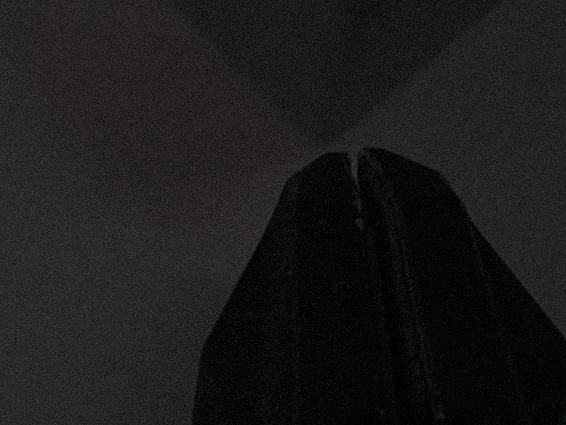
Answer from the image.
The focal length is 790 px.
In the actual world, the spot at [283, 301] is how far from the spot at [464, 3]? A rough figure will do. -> 3 inches
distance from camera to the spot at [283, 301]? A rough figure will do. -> 3 inches
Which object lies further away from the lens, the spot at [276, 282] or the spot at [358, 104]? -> the spot at [358, 104]
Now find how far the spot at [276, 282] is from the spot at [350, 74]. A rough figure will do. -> 2 inches
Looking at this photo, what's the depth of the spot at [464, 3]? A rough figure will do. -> 5 inches
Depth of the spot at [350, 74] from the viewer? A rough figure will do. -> 4 inches
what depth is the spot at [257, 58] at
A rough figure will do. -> 5 inches
